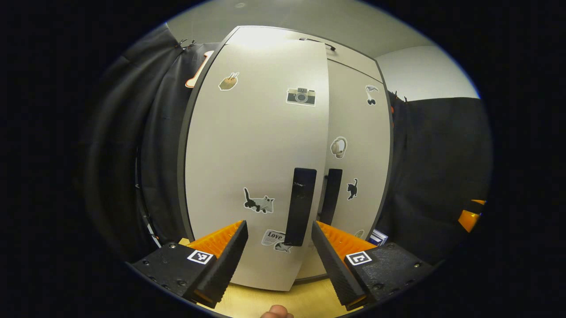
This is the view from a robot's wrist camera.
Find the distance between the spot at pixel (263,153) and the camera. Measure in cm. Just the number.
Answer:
19.2
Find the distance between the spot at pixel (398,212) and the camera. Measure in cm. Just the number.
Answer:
60.8
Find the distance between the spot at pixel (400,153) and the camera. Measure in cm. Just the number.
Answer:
80.4
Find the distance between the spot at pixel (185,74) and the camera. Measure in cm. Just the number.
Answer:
46.7
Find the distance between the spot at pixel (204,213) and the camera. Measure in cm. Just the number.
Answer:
19.4
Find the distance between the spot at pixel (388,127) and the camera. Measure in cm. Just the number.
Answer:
29.9
